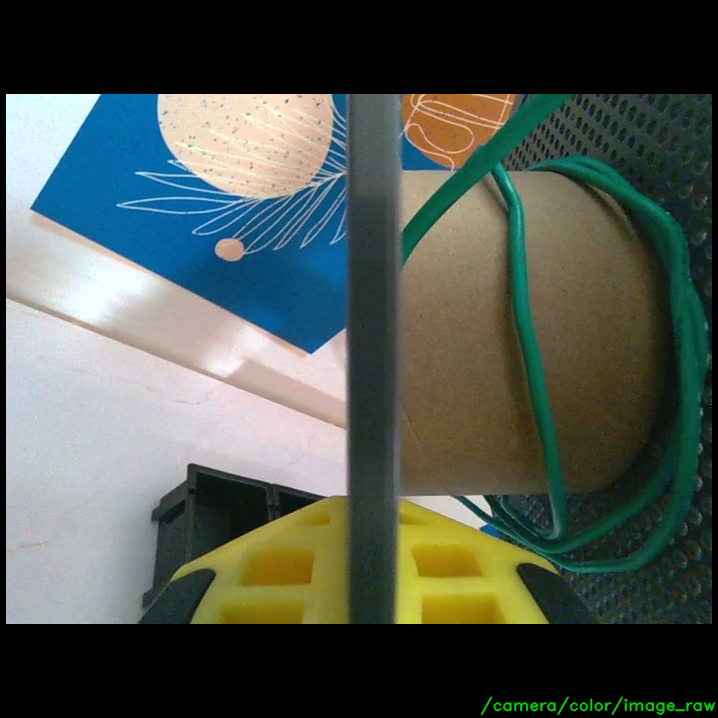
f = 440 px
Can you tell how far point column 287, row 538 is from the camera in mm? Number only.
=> 74
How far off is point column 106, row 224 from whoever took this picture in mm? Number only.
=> 488
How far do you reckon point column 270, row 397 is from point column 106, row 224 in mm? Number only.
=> 404
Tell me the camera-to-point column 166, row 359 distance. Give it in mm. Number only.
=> 660
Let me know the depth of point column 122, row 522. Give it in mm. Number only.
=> 477
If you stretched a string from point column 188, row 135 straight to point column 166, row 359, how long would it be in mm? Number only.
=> 342
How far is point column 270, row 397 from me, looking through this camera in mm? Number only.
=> 802
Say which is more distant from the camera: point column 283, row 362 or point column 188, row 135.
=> point column 283, row 362
